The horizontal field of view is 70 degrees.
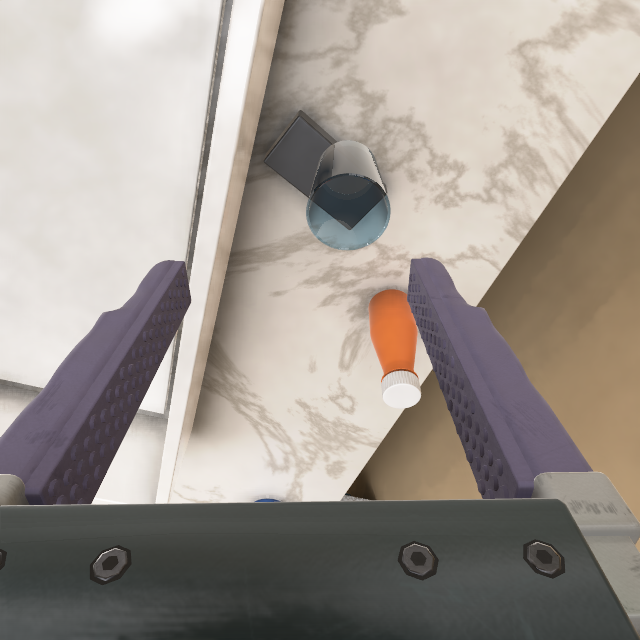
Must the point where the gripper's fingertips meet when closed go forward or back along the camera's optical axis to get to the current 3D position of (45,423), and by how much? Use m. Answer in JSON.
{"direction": "back", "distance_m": 0.078}

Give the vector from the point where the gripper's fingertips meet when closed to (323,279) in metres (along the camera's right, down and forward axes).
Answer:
(0.011, -0.028, 0.313)

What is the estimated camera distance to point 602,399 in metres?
0.451

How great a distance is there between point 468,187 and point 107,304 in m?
0.391

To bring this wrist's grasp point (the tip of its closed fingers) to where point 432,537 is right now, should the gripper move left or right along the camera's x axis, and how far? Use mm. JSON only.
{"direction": "right", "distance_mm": 22}

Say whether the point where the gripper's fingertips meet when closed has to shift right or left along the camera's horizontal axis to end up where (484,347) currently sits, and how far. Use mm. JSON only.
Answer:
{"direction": "right", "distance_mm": 48}

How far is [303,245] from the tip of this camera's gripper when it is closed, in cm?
29.3

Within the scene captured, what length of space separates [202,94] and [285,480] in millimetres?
588

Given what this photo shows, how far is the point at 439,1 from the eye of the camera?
0.321 m

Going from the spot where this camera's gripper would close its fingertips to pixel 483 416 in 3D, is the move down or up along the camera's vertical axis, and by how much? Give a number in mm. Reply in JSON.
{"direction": "down", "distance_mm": 34}

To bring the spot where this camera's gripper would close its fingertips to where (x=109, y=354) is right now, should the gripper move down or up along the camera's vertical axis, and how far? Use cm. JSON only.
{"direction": "down", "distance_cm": 2.3}

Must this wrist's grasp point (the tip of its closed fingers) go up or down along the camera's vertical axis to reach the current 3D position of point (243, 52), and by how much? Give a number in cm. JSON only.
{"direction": "up", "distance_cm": 12.2}

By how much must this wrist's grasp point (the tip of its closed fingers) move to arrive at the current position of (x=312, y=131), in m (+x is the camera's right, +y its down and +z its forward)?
(0.002, -0.137, 0.197)

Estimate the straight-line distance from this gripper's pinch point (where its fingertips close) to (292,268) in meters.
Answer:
0.309

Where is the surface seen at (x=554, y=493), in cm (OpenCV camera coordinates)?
(3.8, 2.8, 7.3)

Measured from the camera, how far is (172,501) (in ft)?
2.640

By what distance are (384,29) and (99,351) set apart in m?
0.329

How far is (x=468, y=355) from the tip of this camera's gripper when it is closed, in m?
0.076

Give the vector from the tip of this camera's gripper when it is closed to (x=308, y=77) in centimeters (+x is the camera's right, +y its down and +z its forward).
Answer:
(-0.1, -17.5, 18.8)

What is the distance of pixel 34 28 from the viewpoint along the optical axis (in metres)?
0.331
